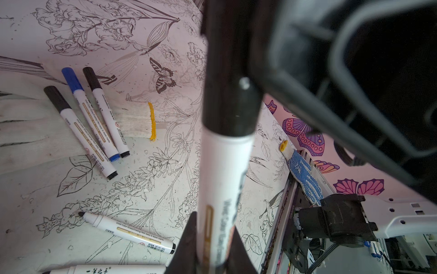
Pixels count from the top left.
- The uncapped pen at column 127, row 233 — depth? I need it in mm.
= 196
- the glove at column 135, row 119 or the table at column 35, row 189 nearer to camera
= table
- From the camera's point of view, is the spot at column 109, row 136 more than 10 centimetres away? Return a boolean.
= true
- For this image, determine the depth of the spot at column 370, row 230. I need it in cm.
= 27.3
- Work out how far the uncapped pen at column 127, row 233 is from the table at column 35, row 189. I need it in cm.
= 11.0
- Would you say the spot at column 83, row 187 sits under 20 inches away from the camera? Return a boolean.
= true
